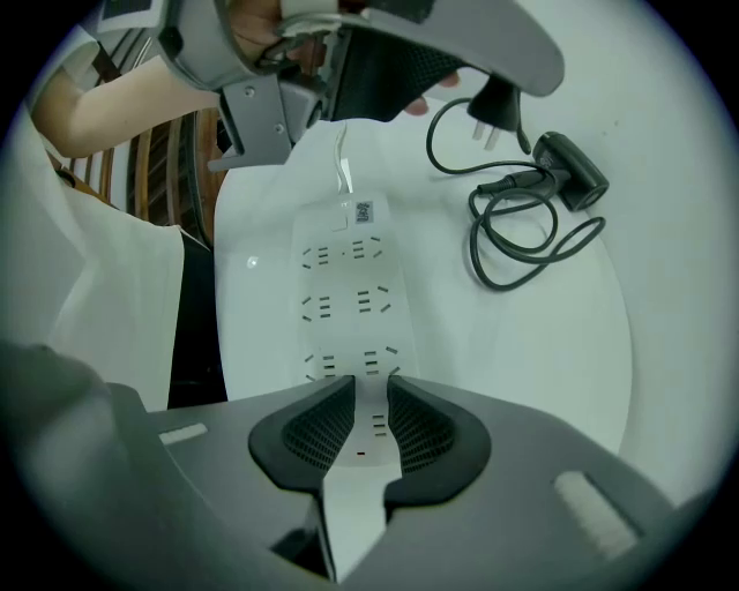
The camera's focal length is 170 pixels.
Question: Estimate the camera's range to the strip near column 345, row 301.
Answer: 12.1 cm

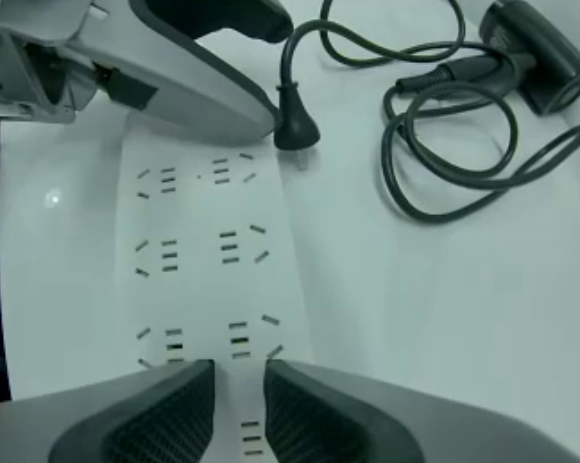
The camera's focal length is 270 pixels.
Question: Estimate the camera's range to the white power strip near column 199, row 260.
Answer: 11.8 cm

